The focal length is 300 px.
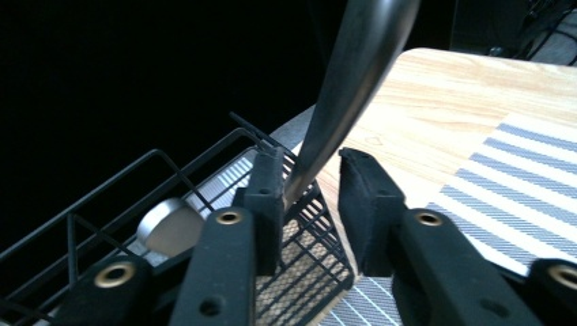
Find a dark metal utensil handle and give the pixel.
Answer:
[347,87]

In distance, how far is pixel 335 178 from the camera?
30.6 centimetres

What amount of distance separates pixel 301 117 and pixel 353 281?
1.13m

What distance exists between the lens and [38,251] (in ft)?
2.76

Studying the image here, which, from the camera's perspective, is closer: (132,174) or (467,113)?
(467,113)

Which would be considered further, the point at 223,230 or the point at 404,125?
the point at 404,125

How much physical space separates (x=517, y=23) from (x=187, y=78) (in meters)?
1.24

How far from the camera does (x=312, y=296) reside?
22.9cm

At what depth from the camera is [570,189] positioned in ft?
0.72

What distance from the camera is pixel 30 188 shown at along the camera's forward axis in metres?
0.76

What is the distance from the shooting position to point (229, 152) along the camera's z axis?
3.572 feet

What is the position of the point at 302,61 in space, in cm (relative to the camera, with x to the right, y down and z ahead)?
(5.9, -39.6, 115.9)

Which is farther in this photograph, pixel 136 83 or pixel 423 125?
pixel 136 83

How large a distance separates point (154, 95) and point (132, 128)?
11.5 cm

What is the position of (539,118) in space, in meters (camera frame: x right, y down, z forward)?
(0.231, -0.040, 0.270)

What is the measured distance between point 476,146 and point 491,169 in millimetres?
30

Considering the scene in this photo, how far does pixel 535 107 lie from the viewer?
0.28 metres

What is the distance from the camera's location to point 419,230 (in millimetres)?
68
